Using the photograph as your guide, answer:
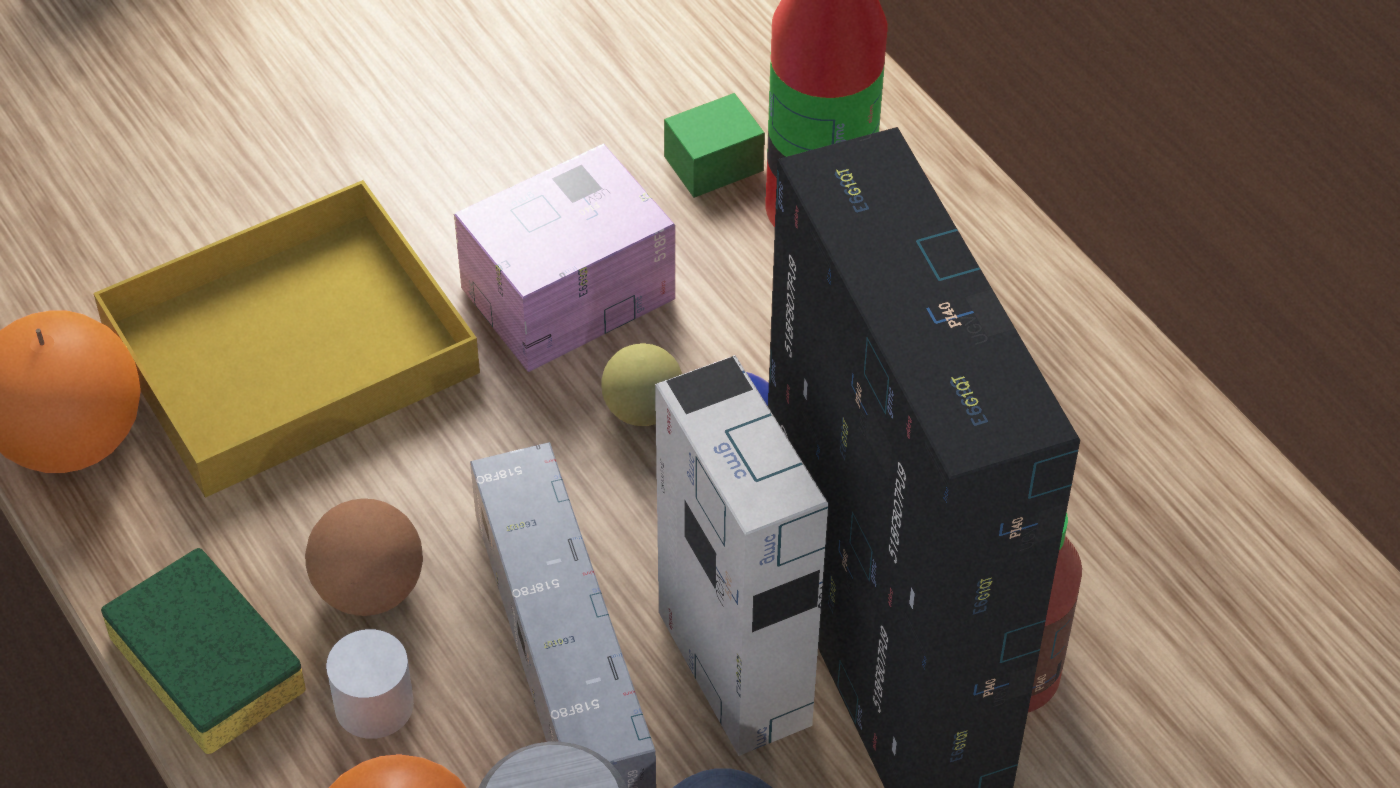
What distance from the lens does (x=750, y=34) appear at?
1553 millimetres

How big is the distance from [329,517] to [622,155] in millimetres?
325

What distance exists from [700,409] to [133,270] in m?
0.43

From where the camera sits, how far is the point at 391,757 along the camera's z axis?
3.852 ft

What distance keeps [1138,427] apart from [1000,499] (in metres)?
0.36

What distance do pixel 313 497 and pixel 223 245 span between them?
0.16m

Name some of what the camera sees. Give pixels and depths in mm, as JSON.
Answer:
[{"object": "box", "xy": [738, 552], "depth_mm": 1124}]

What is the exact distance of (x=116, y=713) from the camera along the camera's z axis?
2350 millimetres

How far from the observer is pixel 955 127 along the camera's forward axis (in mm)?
1506

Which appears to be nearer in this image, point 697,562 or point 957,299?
point 957,299

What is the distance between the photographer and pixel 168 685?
4.067 feet

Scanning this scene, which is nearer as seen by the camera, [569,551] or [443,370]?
[569,551]

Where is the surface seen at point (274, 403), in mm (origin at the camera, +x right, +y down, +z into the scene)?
(-223, 5, 1375)

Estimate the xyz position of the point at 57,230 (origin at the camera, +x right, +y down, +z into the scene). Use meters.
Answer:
(-0.356, -0.091, 1.454)

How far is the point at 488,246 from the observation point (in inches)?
53.79

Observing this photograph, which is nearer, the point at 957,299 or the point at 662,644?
the point at 957,299

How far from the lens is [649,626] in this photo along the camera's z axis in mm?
1293

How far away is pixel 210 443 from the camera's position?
135.8 centimetres
